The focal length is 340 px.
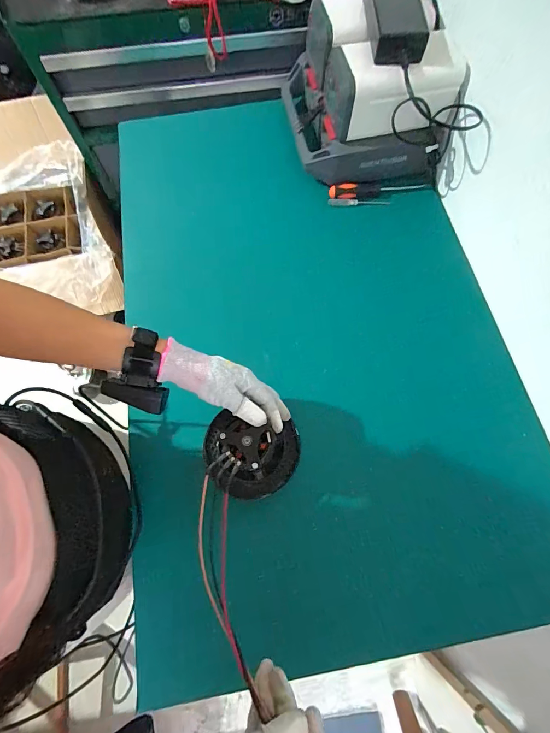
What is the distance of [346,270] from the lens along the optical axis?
70.9 centimetres

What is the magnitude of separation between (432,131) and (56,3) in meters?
0.742

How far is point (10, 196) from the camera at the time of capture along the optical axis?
1.112 metres

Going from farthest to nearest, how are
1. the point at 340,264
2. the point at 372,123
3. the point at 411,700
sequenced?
the point at 411,700, the point at 340,264, the point at 372,123

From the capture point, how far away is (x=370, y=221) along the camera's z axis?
64.7 cm

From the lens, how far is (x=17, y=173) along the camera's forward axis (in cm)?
109.5

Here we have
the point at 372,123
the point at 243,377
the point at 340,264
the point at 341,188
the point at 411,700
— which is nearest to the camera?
the point at 243,377

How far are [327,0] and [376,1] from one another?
83 mm

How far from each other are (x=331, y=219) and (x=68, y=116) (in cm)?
65.5

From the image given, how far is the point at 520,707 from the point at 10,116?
2.017 metres

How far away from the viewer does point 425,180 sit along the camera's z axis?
2.019 ft

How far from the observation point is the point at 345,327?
0.758 m

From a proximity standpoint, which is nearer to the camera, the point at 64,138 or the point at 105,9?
the point at 105,9

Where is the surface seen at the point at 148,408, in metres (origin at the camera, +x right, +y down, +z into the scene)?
(-0.146, 0.049, 0.388)

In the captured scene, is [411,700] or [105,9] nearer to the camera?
[105,9]

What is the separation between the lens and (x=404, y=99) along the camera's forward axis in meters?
0.520

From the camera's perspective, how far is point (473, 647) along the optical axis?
85.8 cm

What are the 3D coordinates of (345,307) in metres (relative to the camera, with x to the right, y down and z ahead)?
(0.157, -0.132, 0.746)

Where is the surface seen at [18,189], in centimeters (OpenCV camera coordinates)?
(-84.2, -58.3, 110.2)

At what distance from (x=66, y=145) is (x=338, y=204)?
38.11 inches

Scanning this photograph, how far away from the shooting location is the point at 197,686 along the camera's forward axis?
394 mm

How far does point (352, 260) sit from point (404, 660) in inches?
48.72

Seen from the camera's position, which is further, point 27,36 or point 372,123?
point 27,36
